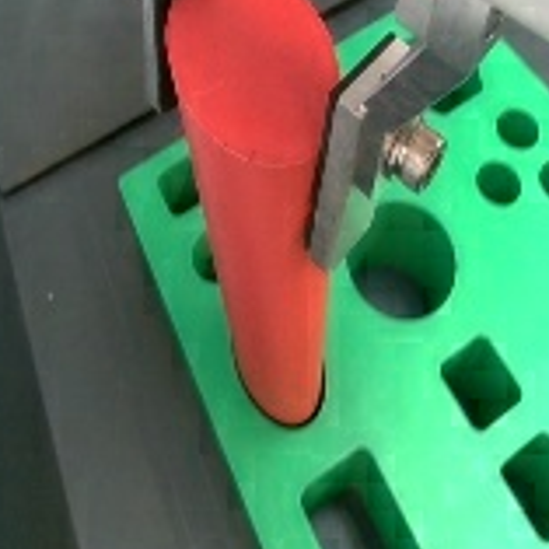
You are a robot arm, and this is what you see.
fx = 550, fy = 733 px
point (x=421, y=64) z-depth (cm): 10.2
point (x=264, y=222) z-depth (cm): 13.3
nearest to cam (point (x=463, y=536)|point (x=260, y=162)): point (x=260, y=162)
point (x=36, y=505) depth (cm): 25.4
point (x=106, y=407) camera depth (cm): 29.9
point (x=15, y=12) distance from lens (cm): 33.3
